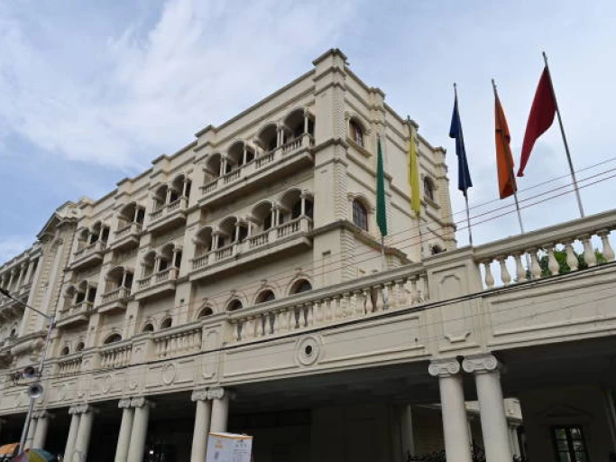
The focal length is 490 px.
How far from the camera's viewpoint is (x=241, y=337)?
12613 millimetres

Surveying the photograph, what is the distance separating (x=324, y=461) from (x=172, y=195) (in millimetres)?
17779

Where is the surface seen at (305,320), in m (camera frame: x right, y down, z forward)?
(-0.06, 2.13, 11.51)

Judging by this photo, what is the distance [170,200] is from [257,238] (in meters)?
9.45

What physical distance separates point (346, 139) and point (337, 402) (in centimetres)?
1067

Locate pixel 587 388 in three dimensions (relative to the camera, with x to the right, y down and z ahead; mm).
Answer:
(6904, 3885, 11906)

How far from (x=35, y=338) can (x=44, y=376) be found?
503 inches

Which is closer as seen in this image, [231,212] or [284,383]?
[284,383]

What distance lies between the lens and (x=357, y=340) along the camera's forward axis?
10068mm

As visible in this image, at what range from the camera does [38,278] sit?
34.4 meters

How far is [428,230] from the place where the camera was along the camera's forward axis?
24.4 m

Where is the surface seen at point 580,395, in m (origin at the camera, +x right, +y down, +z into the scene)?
(6.77, 4.09, 11.99)

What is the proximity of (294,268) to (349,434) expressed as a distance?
6.51 meters

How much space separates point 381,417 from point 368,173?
10538 millimetres

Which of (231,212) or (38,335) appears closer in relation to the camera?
(231,212)

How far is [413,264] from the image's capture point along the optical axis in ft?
32.5

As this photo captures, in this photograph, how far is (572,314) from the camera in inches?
299

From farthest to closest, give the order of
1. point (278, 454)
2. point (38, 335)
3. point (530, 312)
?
point (38, 335), point (278, 454), point (530, 312)

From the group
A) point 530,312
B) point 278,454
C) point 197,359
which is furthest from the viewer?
point 278,454

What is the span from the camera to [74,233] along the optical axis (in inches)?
1368

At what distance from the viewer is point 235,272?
21127 mm

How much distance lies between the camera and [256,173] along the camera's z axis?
21681 millimetres
